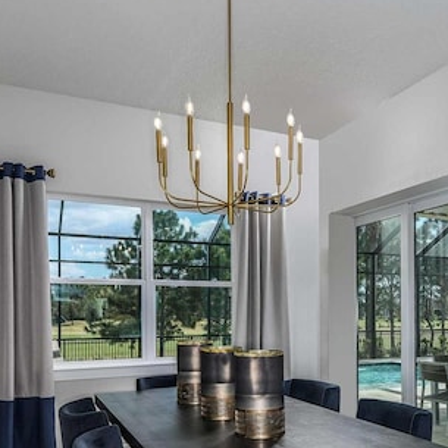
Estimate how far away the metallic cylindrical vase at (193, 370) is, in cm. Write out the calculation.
Edge pixels: (191, 341), (184, 405)
True size ~ 37.6 cm
Size in pixels = sqrt((191 - 184)**2 + (405 - 341)**2) = 64 px
Focal length ~ 510 px
Depth = focal length * true size / size in pixels = 510 * 37.6 / 64 = 299.6 cm
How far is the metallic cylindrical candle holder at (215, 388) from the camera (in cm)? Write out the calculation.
Edge pixels: (217, 347), (217, 421)
True size ~ 36.8 cm
Size in pixels = 421 - 347 = 74 px
Depth = focal length * true size / size in pixels = 510 * 36.8 / 74 = 253.6 cm
